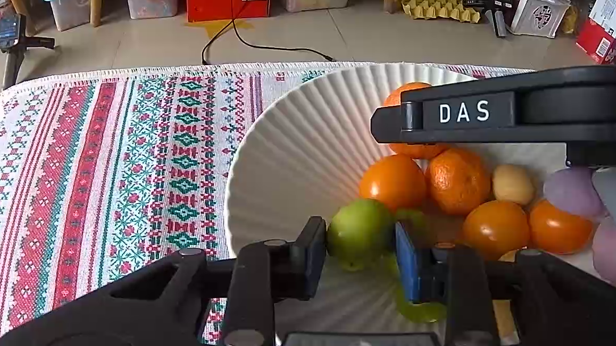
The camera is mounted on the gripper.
[request] Teleop here, how wide is the green fruit at (361, 229) so I can set the jaws? A rough figure will do.
[reply] 0.03 metres
[request] I'm trying to figure out if the big white ribbed plate or the green fruit at (361, 229) is closer to the camera. Which?
[reply] The green fruit
[request] How far back from the lens is the patterned cloth? A rough figure will do.
[reply] 0.19 metres
